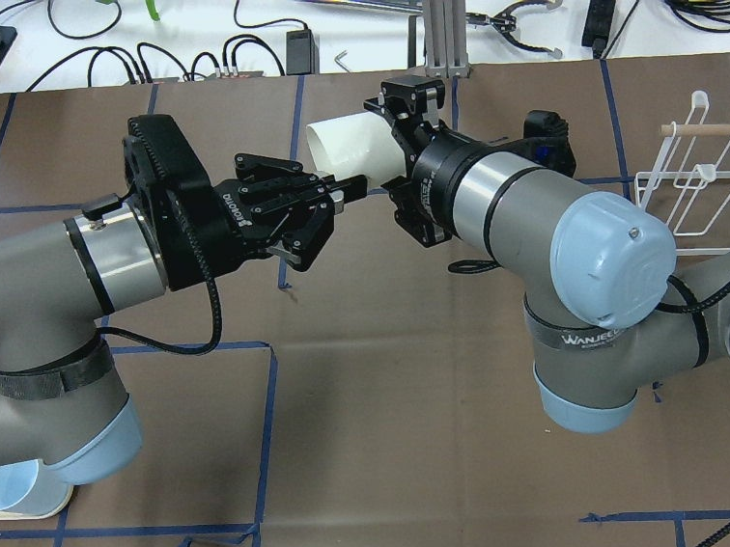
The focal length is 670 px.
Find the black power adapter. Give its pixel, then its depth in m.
(302, 52), 1.198 m
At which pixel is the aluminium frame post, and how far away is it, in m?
(446, 58), 1.036 m
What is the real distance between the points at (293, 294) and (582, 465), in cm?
44.5
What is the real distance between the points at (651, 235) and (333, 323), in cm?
57.4
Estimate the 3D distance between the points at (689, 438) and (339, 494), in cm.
42.6
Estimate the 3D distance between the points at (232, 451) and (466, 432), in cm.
29.2
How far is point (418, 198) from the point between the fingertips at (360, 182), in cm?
9.0
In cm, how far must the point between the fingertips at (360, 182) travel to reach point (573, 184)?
22.7
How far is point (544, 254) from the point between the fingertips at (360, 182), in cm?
23.9
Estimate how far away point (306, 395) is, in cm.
86.4
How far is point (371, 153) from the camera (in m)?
0.585
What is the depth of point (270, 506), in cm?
80.5
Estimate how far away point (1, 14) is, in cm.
130.9
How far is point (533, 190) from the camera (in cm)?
44.1
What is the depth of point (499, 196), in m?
0.455
